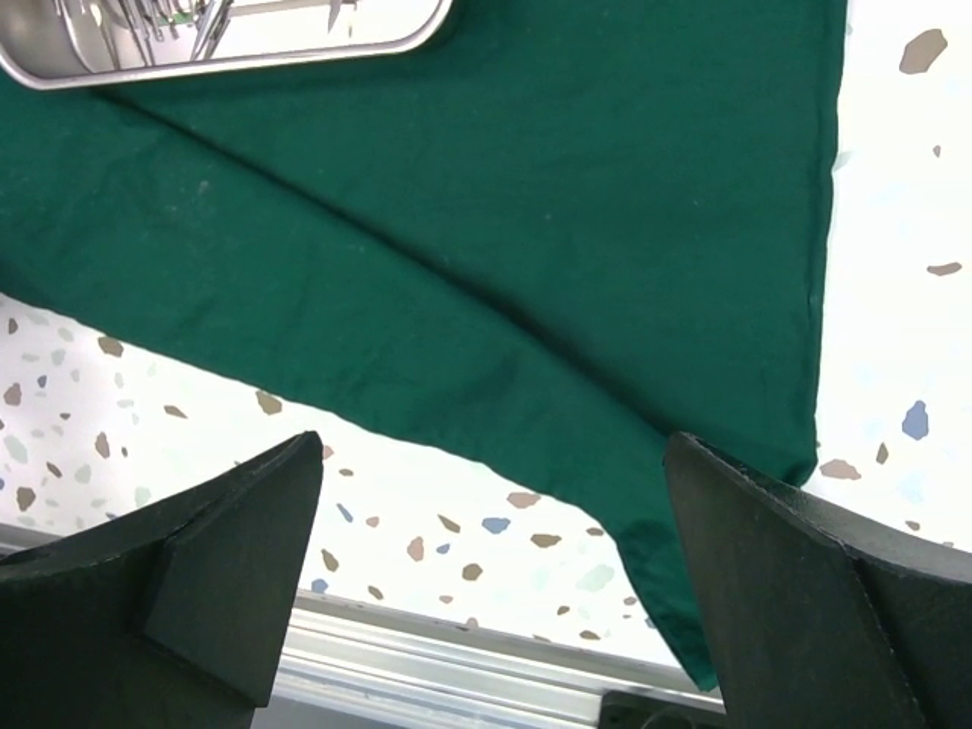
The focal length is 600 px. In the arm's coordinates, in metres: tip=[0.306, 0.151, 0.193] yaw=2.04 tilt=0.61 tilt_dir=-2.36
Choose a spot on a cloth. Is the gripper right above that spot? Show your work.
Cloth: at (552, 219)
Where the gripper would land: (568, 310)
Gap right in the picture ≈ -0.010 m
Gap up in the picture ≈ 0.047 m
Picture right, in the arm's axes = (cos(yaw), sin(yaw)) = (cos(2.04), sin(2.04)) = (-0.452, 0.892)
Picture up, in the arm's axes = (-sin(yaw), cos(yaw)) = (-0.892, -0.452)
Move = gap right × picture right + gap up × picture up = -0.010 × (-0.452, 0.892) + 0.047 × (-0.892, -0.452) = (-0.037, -0.030) m
Goal = tip + move = (0.306, 0.151) + (-0.037, -0.030) = (0.269, 0.121) m
Length of the move = √((-0.037)² + (-0.030)²) = 0.048 m
Lined up (within 0.02 m)? 0.048 ≥ 0.02, so no
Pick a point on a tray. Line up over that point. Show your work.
Tray: at (58, 44)
Where the gripper would land: (568, 310)
Gap right in the picture ≈ -0.270 m
Gap up in the picture ≈ 0.136 m
Picture right, in the arm's axes = (cos(yaw), sin(yaw)) = (cos(2.04), sin(2.04)) = (-0.452, 0.892)
Picture up, in the arm's axes = (-sin(yaw), cos(yaw)) = (-0.892, -0.452)
Move = gap right × picture right + gap up × picture up = -0.270 × (-0.452, 0.892) + 0.136 × (-0.892, -0.452) = (0.001, -0.302) m
Goal = tip + move = (0.306, 0.151) + (0.001, -0.302) = (0.307, -0.151) m
Length of the move = √(0.001² + (-0.302)²) = 0.302 m
Lined up before moving (within 0.02 m)? 0.302 ≥ 0.02, so no
